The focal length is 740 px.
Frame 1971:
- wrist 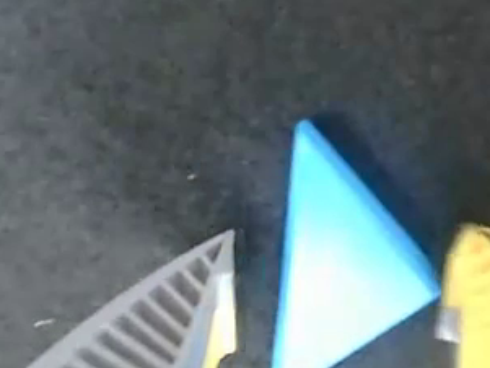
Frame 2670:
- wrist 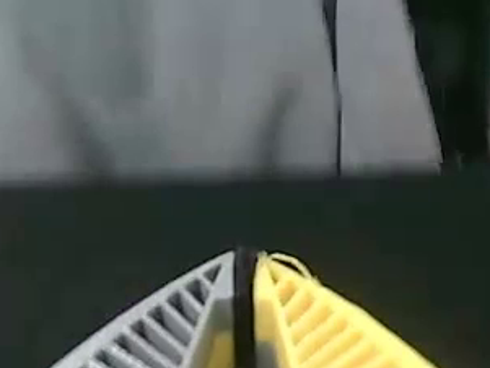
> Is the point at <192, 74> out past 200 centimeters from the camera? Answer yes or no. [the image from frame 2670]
no
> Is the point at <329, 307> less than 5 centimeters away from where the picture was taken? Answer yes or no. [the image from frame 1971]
no
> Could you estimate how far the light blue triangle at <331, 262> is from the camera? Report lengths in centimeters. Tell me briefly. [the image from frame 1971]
Roughly 11.5 centimeters from the viewpoint.
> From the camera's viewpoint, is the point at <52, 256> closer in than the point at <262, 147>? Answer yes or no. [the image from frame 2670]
yes
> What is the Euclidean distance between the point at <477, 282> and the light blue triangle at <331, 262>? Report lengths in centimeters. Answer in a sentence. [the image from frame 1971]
It comes to 2.2 centimeters.
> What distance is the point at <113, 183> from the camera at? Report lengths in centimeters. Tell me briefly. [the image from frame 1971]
About 11.6 centimeters from the camera.
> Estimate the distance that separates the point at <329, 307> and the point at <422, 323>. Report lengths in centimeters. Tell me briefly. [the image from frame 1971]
Roughly 1.6 centimeters in a straight line.
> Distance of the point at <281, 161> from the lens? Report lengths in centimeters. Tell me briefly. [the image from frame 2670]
Somewhere near 79.9 centimeters.
